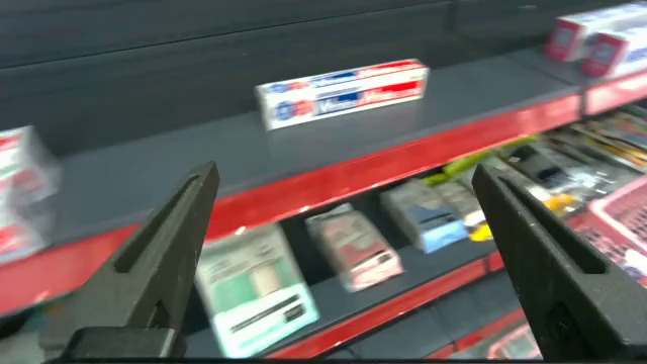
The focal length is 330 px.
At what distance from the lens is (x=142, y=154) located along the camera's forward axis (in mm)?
355

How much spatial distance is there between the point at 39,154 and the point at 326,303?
0.508 metres

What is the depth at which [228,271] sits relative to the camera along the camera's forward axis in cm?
57.5

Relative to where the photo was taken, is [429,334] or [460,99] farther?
[429,334]

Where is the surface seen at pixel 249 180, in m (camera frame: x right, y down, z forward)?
(-0.071, -0.007, 0.313)

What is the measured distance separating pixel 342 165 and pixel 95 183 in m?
0.246

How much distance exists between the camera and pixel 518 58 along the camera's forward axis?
20.74 inches

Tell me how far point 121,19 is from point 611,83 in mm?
676

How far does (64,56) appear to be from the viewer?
42.9 cm

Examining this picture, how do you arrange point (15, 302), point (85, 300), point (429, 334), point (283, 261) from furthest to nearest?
point (429, 334) → point (283, 261) → point (15, 302) → point (85, 300)

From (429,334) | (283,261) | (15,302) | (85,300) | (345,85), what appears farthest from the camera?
(429,334)

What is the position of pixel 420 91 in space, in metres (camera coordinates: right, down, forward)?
(0.122, -0.122, 0.415)

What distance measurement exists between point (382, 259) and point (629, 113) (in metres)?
1.043

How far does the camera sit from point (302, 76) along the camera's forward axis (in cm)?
49.3

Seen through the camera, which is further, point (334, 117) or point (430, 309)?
point (430, 309)

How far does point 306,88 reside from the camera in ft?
1.205

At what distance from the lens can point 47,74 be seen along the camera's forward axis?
17.09 inches

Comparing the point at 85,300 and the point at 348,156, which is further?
the point at 348,156

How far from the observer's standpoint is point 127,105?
44.1cm

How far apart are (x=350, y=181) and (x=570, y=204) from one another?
27.33 inches

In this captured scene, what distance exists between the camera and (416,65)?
40.1cm

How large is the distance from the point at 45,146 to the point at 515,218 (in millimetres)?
475

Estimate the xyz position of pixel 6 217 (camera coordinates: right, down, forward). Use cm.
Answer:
(-23.0, 2.1, 23.4)
